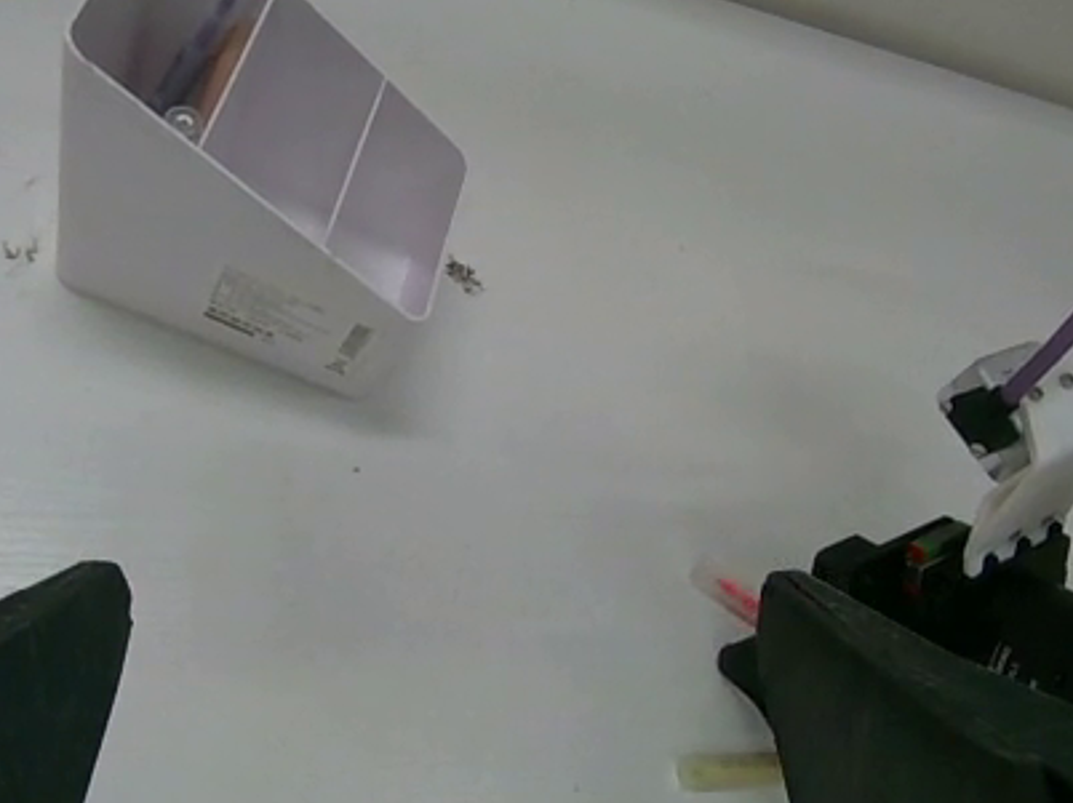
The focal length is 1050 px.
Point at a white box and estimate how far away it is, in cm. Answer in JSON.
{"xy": [281, 238], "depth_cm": 36.9}
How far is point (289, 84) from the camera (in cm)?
42.2
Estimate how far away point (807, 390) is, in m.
0.565
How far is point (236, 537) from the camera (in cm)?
41.0
